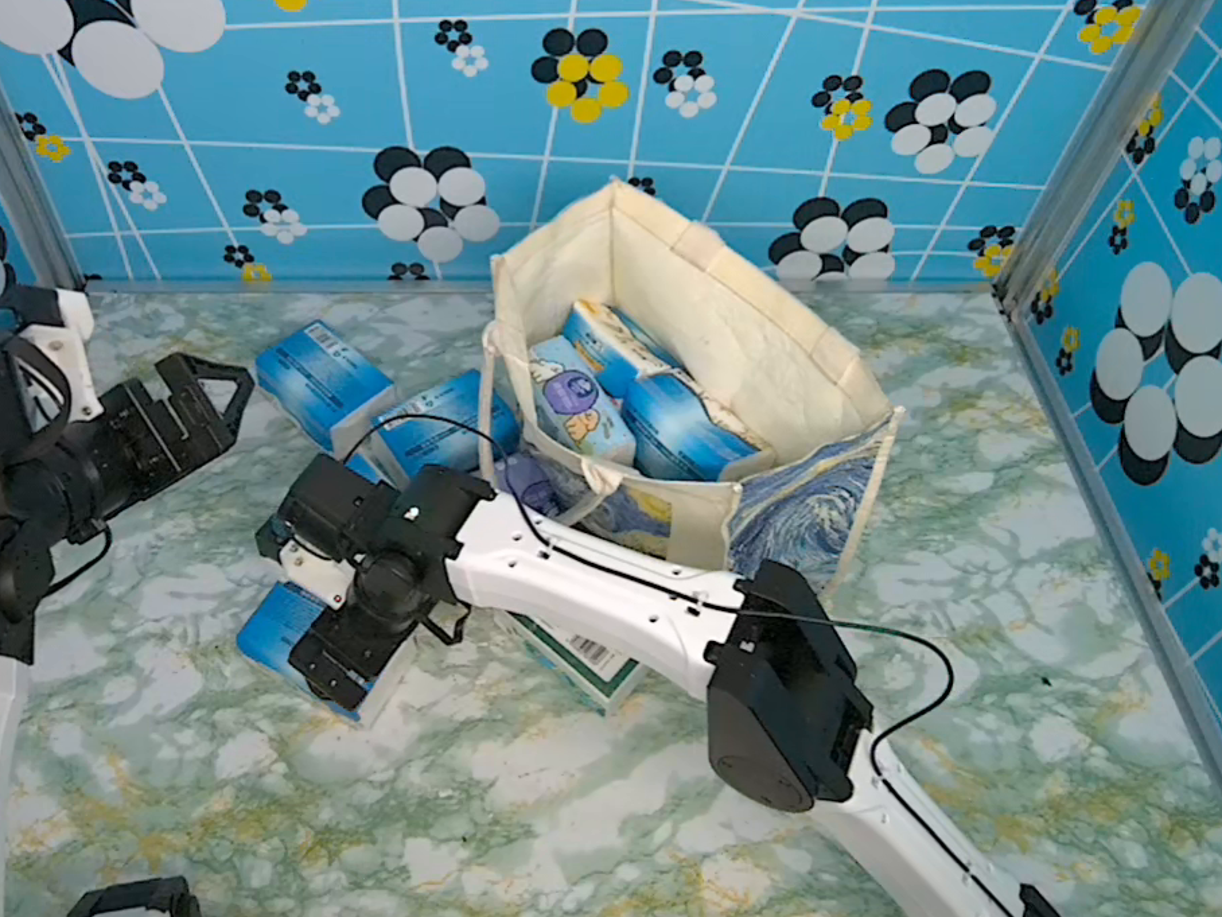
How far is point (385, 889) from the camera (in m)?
0.81
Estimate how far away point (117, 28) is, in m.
1.00
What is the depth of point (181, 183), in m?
1.15
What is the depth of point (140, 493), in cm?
59.2
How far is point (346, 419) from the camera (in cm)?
103.0
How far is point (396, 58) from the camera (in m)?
1.04
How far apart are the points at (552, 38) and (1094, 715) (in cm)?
81.8
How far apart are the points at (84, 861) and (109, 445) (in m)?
0.45
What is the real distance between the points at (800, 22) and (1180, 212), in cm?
42.0
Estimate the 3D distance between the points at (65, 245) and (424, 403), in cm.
52.1
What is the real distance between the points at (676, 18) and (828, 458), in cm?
50.1
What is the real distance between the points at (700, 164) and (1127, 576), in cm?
62.5
